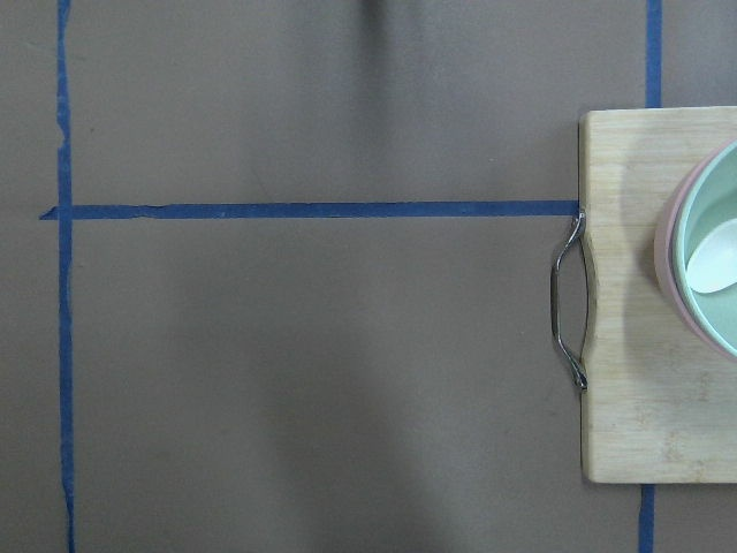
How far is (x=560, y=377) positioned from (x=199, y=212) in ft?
0.887

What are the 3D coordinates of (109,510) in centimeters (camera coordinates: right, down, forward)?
(-18.6, 16.9, 38.0)

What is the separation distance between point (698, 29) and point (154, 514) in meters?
0.496

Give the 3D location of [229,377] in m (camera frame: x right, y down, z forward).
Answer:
(-0.098, 0.072, 0.372)

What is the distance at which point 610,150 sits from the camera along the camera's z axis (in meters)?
0.337

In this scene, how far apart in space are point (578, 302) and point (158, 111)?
0.316 metres

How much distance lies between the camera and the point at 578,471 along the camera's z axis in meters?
0.358

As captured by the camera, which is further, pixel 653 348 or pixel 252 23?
pixel 252 23

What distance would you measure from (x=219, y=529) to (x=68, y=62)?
0.345 metres

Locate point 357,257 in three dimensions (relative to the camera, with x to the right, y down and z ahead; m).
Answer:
(-0.008, -0.012, 0.364)

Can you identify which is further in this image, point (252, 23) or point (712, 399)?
point (252, 23)

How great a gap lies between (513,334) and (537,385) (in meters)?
0.038

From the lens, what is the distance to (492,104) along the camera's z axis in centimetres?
35.6

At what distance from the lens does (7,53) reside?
14.78 inches

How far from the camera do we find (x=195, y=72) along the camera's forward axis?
14.47 inches

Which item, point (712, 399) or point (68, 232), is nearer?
point (712, 399)

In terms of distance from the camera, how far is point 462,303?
0.361 m

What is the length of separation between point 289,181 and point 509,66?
166mm

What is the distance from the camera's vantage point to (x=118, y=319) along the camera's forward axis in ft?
1.233

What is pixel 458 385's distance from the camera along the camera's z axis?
1.188 feet

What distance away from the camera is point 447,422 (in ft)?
1.192
